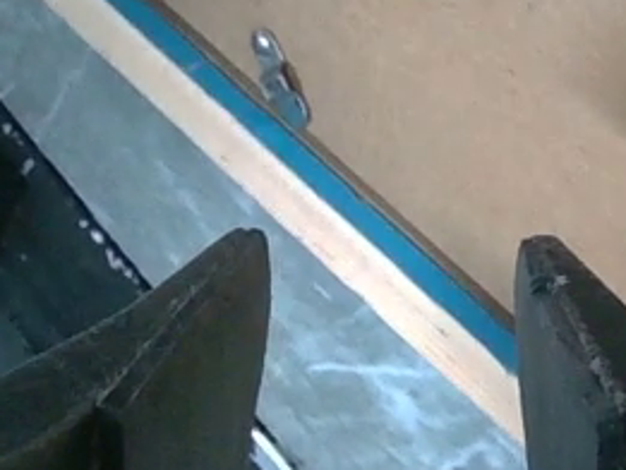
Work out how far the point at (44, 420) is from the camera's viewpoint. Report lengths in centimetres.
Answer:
~8cm
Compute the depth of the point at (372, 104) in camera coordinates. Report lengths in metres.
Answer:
~0.21m
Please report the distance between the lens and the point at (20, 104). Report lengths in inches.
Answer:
~12in
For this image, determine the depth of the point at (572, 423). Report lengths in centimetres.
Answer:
~8cm
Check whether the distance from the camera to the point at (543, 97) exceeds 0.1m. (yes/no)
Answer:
yes
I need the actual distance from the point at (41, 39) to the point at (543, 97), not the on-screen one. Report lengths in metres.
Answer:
~0.16m
